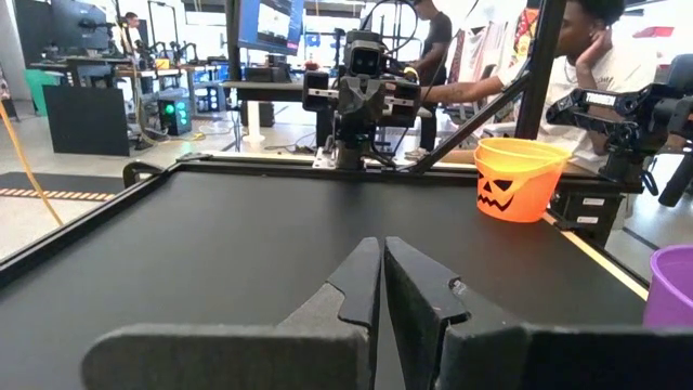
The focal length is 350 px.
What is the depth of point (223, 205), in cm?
59.2
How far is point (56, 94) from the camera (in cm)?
387.2
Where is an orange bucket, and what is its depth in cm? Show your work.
Pixel: (521, 164)
Edge pixels: (479, 170), (553, 189)
Size in the image = sqrt((553 - 479)^2 + (189 - 170)^2) = 76 px
True size: about 11.9 cm
Distance = focal length * true size / size in the image = 350 * 11.9 / 76 = 54.8 cm
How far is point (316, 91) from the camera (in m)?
0.565
